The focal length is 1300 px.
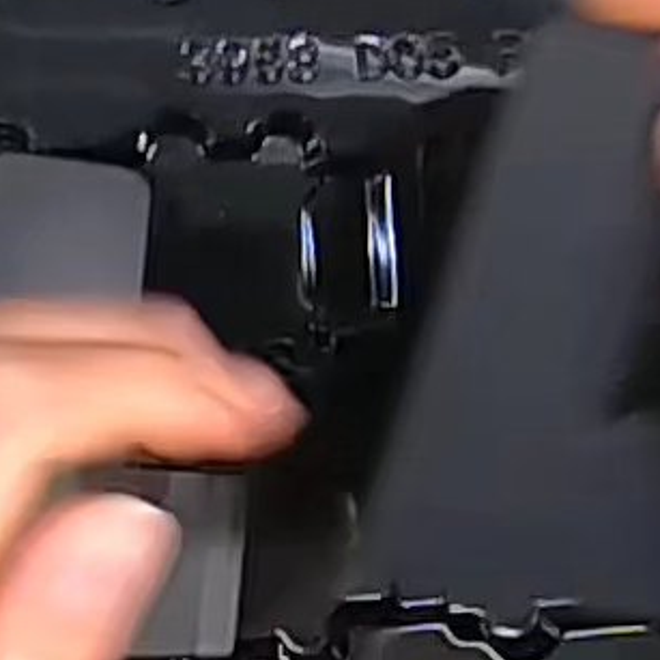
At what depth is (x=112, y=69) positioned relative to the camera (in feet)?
0.841

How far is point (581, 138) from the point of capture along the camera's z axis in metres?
0.191

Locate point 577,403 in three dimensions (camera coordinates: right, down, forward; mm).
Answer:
(39, 12, 207)

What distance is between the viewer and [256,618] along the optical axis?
0.271 metres

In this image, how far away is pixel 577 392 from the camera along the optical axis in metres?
0.206

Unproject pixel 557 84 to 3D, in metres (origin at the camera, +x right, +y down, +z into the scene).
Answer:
(0.034, -0.036, 0.189)

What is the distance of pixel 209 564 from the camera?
0.879 ft

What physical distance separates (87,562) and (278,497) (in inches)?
3.83

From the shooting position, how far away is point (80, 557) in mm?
178

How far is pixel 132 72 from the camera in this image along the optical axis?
0.257 m

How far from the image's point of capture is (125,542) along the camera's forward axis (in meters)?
0.180

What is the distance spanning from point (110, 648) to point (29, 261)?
0.315 feet

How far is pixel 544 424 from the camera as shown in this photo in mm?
208

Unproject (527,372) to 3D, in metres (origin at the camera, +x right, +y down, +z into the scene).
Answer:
(0.031, 0.007, 0.205)

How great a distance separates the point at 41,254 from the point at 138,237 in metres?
0.019

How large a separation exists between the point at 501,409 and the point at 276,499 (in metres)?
0.079
